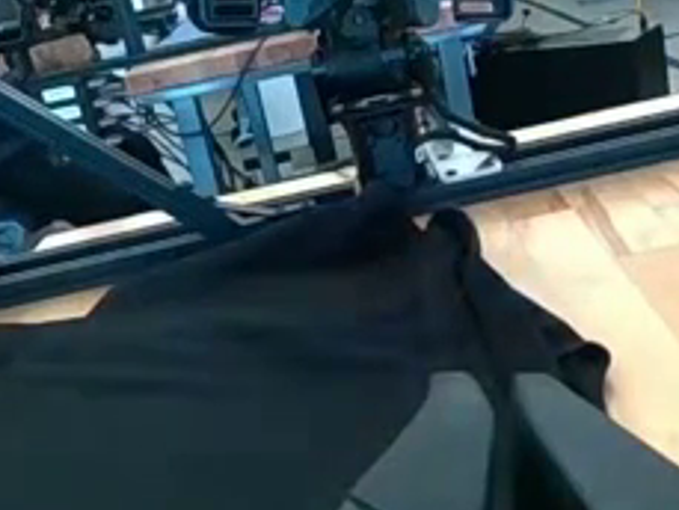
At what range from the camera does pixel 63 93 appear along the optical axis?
222.3 cm

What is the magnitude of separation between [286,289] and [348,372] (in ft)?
0.46

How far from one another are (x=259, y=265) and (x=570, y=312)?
0.24 metres

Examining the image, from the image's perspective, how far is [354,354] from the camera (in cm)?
53.3

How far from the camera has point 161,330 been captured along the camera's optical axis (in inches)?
24.63

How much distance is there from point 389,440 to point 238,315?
19.4 centimetres

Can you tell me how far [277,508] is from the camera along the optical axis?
41.6 centimetres

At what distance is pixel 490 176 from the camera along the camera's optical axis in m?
0.76

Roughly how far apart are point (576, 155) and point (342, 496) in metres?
0.44

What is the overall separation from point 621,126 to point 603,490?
778 mm

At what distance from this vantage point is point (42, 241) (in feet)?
2.83

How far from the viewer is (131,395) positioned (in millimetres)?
560

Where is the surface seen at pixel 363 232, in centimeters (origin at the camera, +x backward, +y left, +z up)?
(-67.6, -1.8, 1.5)

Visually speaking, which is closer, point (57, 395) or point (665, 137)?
point (57, 395)

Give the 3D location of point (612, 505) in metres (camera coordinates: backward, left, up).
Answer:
(-0.073, -0.021, -0.019)

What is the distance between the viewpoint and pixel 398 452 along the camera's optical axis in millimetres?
84

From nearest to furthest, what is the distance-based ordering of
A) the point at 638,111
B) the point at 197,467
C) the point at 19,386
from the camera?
the point at 197,467 → the point at 19,386 → the point at 638,111

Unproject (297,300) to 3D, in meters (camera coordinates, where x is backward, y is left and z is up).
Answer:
(-0.620, 0.025, -0.030)

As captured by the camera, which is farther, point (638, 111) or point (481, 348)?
point (638, 111)

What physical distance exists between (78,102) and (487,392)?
1908 millimetres

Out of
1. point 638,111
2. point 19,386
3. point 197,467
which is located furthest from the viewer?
point 638,111

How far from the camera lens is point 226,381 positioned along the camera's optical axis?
1.790 ft

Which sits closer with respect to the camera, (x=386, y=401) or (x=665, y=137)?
(x=386, y=401)
